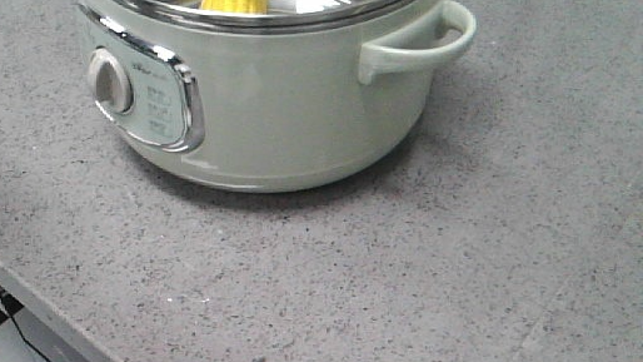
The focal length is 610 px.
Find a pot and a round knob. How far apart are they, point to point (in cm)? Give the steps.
Pot: at (285, 99), depth ≈ 34.8 cm
Round knob: at (108, 78), depth ≈ 37.0 cm
Offset across the image ≈ 10.6 cm
Depth offset = 37.0 - 34.8 = 2.2 cm
Distance = √(offset across the image² + depth offset²) = √(10.6² + 2.2²) = 10.8 cm
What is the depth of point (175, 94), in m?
0.350
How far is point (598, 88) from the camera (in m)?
0.506
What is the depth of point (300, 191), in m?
0.435
